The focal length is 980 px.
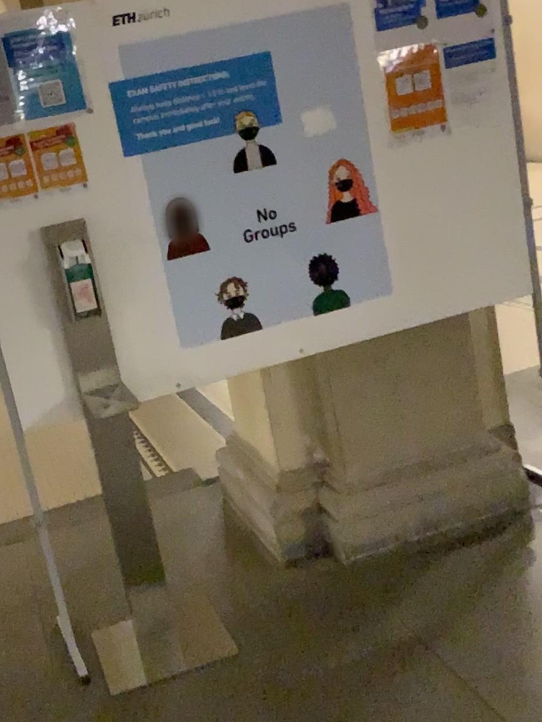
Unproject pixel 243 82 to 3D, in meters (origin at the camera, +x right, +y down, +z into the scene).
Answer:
(-0.08, -0.84, 2.95)

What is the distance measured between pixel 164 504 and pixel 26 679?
1.20 metres

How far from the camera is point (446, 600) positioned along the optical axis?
3033mm

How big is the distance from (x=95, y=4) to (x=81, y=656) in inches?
77.6

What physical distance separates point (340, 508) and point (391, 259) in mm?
863

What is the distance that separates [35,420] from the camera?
292 cm

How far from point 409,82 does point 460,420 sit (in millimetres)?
1183

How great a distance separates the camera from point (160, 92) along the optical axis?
9.39 ft

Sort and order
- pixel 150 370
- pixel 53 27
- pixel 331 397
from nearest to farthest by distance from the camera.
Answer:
1. pixel 53 27
2. pixel 150 370
3. pixel 331 397

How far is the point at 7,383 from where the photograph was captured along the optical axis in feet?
9.37

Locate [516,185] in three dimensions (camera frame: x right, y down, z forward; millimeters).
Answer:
(827, -596, 3345)

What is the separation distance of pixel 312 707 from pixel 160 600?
86cm

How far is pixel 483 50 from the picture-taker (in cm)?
319

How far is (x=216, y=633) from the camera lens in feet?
10.0

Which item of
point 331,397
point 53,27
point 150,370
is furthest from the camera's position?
point 331,397

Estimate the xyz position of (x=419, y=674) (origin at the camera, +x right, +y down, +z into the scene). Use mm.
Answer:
(398, 846, 2690)

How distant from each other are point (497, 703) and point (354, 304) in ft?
4.22

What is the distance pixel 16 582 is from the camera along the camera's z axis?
3666mm

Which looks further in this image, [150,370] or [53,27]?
[150,370]

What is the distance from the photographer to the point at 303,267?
3.14 metres

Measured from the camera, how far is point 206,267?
119 inches
